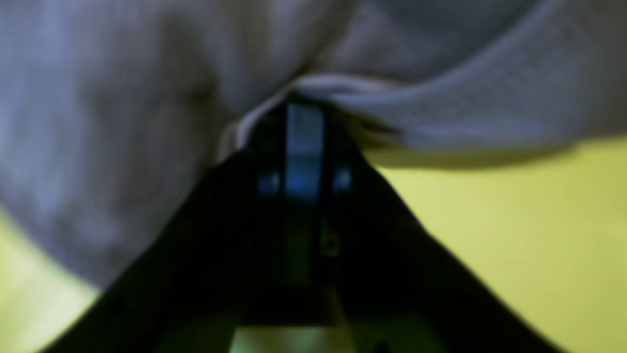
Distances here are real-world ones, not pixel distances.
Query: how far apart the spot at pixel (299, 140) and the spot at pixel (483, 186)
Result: approx 6.5 cm
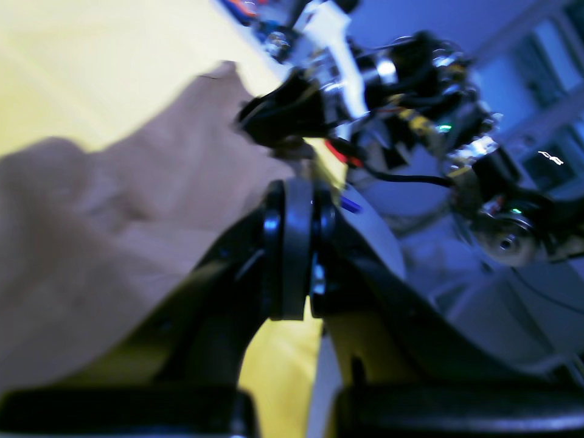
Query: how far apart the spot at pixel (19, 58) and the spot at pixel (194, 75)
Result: approx 20.0 cm
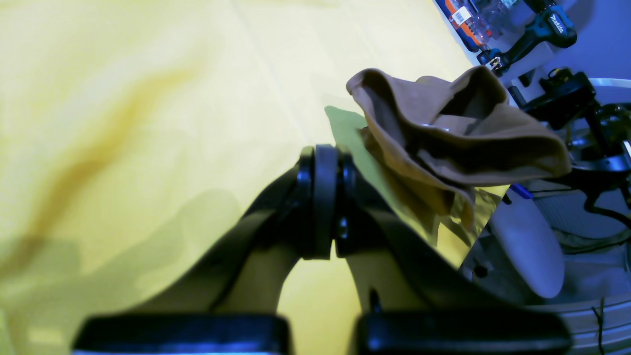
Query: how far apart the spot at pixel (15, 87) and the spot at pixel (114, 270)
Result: approx 12.0 cm
